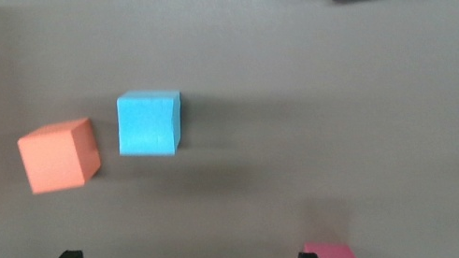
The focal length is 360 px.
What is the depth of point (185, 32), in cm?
41.5
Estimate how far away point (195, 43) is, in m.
0.418
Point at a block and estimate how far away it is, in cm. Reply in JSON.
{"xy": [59, 152], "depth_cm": 38.5}
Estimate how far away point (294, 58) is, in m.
0.421
